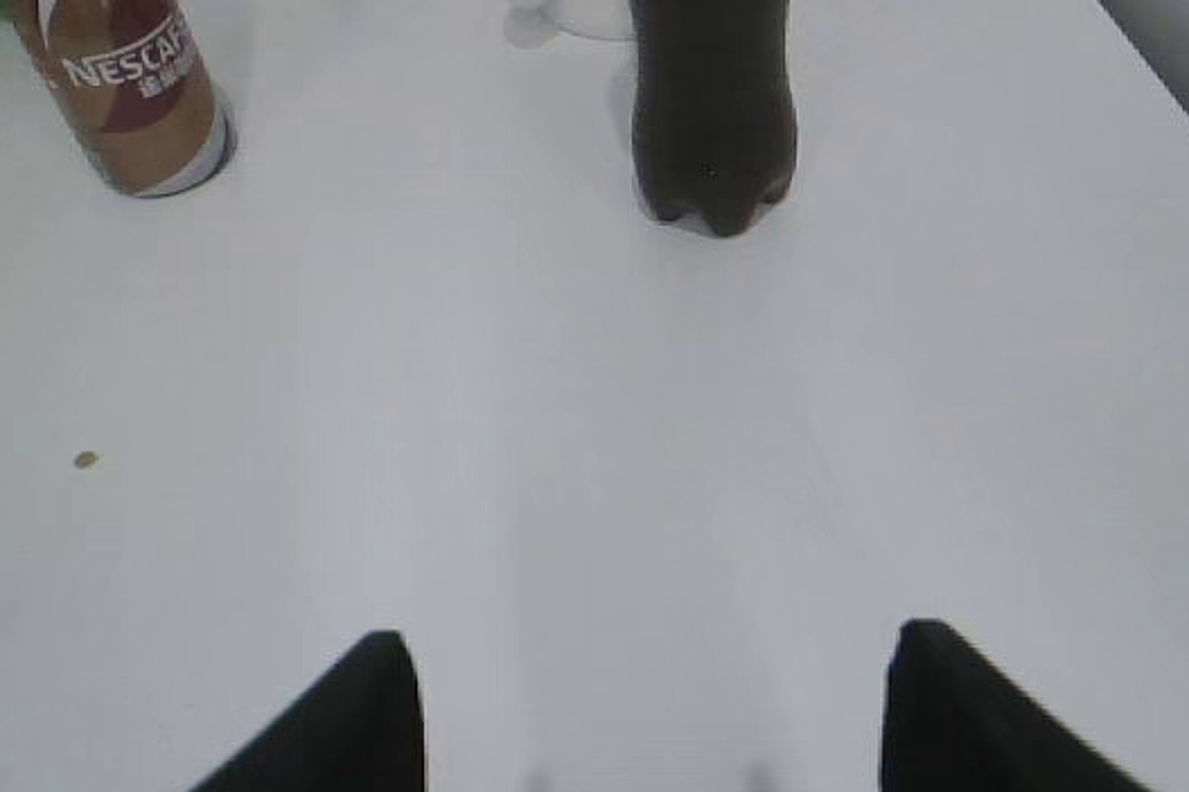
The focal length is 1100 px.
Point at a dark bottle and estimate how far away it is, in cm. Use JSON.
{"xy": [709, 98], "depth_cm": 35.4}
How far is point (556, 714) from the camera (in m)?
0.301
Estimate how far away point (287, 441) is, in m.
0.359
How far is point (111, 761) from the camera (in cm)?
30.0
